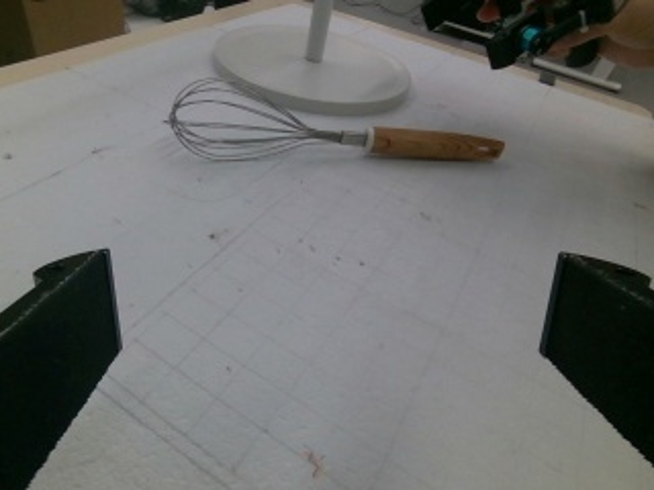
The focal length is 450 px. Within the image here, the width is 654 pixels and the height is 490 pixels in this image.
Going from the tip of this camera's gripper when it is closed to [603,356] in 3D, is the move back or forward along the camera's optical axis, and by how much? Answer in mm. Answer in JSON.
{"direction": "back", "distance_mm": 31}

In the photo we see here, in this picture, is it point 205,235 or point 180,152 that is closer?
point 205,235

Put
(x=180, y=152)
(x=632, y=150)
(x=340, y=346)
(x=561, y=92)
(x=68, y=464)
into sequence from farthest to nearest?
1. (x=561, y=92)
2. (x=632, y=150)
3. (x=180, y=152)
4. (x=340, y=346)
5. (x=68, y=464)

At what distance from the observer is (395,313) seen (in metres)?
0.244

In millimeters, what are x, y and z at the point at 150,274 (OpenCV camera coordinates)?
(-93, 16, 227)

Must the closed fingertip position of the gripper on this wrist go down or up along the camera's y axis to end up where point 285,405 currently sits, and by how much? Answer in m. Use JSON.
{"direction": "down", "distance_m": 0.061}

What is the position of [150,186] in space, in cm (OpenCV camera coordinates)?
(-11.5, -3.8, 28.0)

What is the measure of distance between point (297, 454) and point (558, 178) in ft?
1.120

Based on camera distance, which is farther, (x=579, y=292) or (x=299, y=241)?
(x=299, y=241)

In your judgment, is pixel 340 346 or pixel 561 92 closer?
pixel 340 346

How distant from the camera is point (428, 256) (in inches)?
11.22

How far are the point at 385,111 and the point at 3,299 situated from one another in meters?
0.352

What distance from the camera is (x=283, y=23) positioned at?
0.590m

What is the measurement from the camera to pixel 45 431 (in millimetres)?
64

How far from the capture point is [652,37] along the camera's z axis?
14.13 inches

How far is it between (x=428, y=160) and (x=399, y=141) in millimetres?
38

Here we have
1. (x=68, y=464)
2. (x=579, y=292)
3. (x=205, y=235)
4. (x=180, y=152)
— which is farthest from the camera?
(x=180, y=152)

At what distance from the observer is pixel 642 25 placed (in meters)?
0.350

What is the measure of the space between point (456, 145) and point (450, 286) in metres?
0.151

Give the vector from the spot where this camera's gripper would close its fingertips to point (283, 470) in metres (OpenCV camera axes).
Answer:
(-0.016, 0.080, 0.056)

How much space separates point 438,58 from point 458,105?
0.150 metres

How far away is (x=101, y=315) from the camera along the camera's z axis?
0.266ft

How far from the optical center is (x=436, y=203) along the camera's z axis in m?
0.334

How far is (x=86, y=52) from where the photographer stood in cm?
41.4

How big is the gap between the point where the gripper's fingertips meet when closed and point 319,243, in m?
0.159

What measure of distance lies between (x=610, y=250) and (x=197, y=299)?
29.0cm

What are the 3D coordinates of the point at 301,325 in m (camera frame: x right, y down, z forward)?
(-0.013, 0.041, 0.223)
